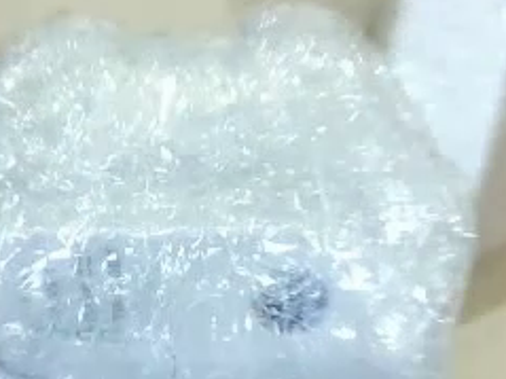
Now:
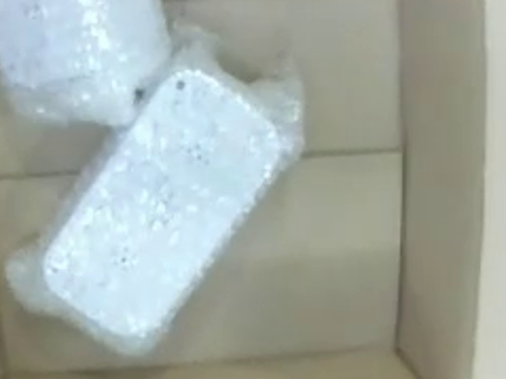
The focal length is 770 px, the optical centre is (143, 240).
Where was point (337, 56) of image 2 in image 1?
out of view
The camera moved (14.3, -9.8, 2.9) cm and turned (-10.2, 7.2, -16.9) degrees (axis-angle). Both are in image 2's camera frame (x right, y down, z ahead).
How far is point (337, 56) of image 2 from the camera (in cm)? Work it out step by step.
Match in image 1: out of view, so can't triangulate
Depth ≈ 41.5 cm
